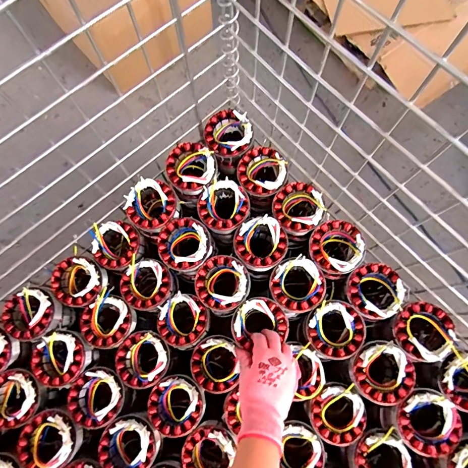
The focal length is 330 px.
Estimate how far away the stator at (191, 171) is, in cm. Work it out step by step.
Edge pixels: (188, 141), (188, 200)
Real span ~ 10.3 cm
Span in pixels = 200 - 141 = 59 px
Distance = focal length * real span / span in pixels = 330 * 10.3 / 59 = 57.6 cm
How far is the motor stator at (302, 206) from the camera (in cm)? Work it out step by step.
Edge pixels: (282, 187), (315, 227)
Real span ~ 8.9 cm
Span in pixels = sqrt((315 - 282)**2 + (227 - 187)**2) = 52 px
Distance = focal length * real span / span in pixels = 330 * 8.9 / 52 = 56.5 cm
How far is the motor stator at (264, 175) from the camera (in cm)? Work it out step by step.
Edge pixels: (262, 146), (262, 198)
Real span ~ 9.1 cm
Span in pixels = 198 - 146 = 52 px
Distance = focal length * real span / span in pixels = 330 * 9.1 / 52 = 57.8 cm
